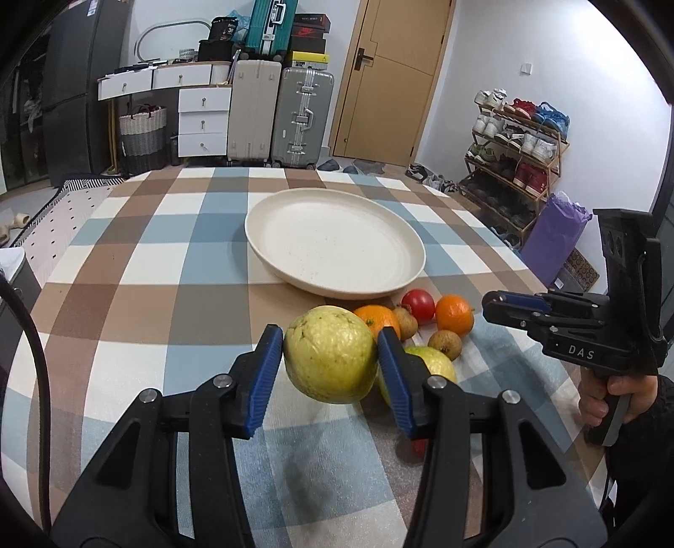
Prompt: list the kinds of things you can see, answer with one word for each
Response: Gripper, fruit, plate, tablecloth, hand, suitcases, shoes, rack, door, drawers, basket

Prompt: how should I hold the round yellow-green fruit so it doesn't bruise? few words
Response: Gently, around its middle

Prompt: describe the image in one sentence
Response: A gripper with blue pads holds a yellow-green fruit over a checkered tablecloth, with an empty plate, more fruit and a second hand-held gripper nearby, and suitcases and a shoe rack in the background.

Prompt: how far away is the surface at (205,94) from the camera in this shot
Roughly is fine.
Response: The camera is 1.4 meters from the surface at (205,94).

